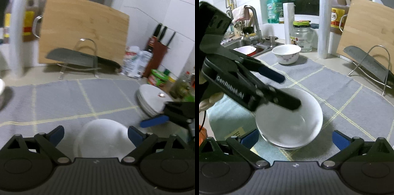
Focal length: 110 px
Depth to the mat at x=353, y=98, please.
Approximately 0.290m
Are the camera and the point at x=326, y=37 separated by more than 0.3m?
Yes
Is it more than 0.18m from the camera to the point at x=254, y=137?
No
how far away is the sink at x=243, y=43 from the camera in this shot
Approximately 0.892m
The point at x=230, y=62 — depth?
Approximately 0.113m
